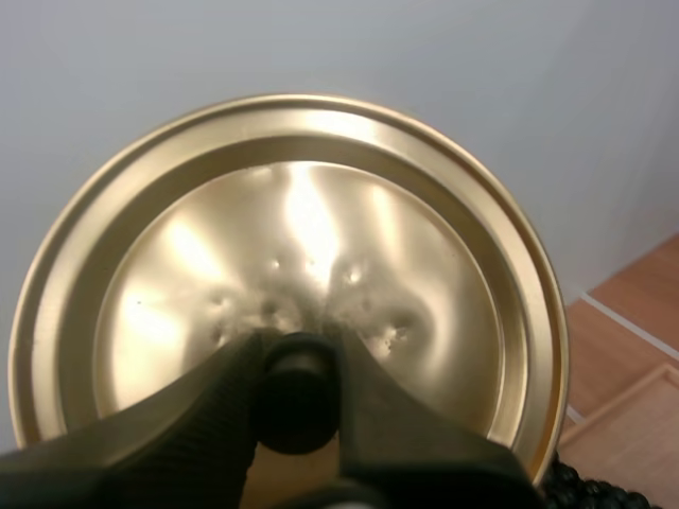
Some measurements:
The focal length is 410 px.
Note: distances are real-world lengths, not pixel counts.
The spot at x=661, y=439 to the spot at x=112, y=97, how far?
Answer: 63.3 centimetres
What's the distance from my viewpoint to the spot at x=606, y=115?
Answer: 48.8 centimetres
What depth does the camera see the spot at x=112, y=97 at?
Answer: 25.1 centimetres
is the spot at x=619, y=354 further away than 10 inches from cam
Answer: yes
